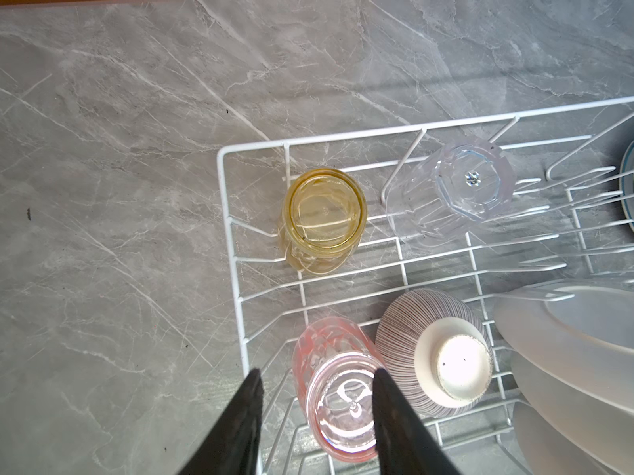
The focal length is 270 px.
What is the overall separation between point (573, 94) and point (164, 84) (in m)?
0.540

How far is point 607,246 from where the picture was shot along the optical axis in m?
0.341

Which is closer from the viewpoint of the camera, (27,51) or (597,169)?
(27,51)

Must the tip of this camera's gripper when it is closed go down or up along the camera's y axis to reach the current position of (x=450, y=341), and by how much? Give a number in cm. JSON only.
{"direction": "down", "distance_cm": 3.1}

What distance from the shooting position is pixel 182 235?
29.1 cm

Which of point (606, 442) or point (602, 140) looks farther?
point (602, 140)

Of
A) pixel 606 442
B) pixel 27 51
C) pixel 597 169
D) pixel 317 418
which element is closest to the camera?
pixel 317 418

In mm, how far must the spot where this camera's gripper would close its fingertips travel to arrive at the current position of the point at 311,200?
123

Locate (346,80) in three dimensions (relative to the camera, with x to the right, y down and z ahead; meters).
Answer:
(0.038, -0.186, 0.334)

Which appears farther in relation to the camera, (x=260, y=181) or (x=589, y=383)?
(x=260, y=181)

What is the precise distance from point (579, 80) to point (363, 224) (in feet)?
1.402

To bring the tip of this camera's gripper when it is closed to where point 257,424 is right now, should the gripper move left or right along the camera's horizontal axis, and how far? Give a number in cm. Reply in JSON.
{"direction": "left", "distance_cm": 1.7}

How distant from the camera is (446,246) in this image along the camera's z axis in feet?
1.043

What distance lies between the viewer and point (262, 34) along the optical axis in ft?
1.086

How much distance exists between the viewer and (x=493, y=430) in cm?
29.8

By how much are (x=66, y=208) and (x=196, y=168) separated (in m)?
0.137

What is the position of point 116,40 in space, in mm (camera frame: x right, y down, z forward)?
(-236, -218, 311)

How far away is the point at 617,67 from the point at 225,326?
0.629 meters

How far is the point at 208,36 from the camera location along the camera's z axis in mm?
324

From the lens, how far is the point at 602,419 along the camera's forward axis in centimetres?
20.2

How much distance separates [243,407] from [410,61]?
0.404m

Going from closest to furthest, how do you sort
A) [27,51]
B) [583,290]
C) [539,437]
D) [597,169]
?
[539,437] → [583,290] → [27,51] → [597,169]

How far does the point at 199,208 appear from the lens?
29.6 cm

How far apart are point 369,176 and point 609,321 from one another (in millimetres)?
251

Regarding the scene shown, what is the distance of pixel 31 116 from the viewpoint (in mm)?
291

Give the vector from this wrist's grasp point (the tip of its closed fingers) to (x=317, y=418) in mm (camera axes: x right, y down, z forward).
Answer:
(1, 60, 79)

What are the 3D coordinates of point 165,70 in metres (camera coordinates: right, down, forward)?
(-0.178, -0.184, 0.312)
